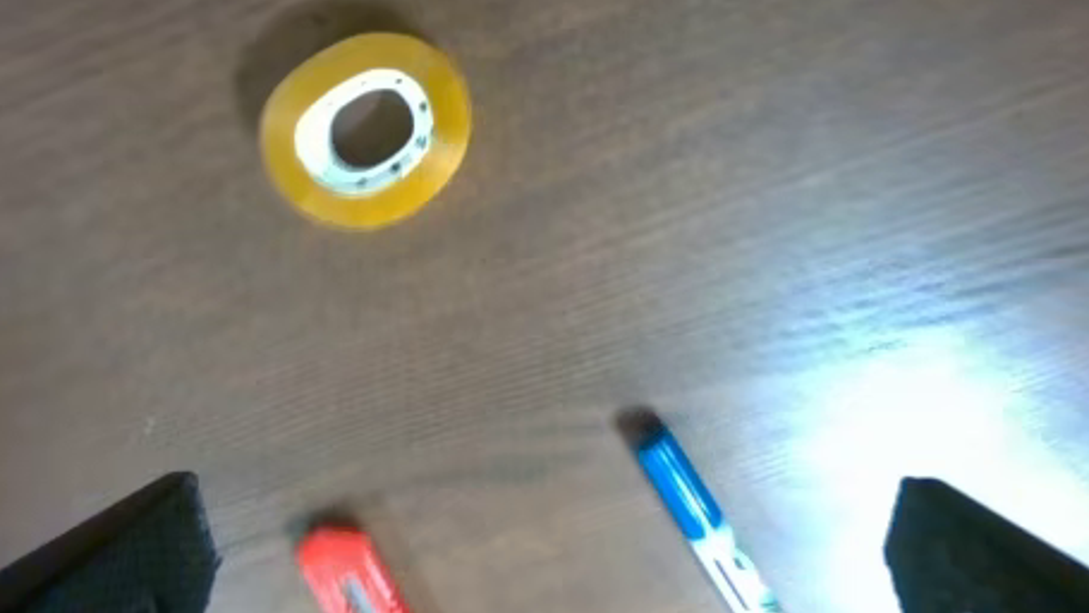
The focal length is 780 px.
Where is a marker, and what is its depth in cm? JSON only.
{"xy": [666, 465], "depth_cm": 25.3}
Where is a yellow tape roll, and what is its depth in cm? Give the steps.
Pixel: (353, 195)
Edges: (278, 191), (455, 72)
Size in pixels = √((455 - 278)² + (191 - 72)²) = 213 px
Real size ≈ 6.0 cm
Depth = focal length · real size / size in pixels = 780 · 6.0 / 213 = 22.0 cm
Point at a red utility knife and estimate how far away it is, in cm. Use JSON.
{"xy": [341, 566], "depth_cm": 26.2}
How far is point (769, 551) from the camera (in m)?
0.273
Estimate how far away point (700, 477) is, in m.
0.265
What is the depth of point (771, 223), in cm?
24.4
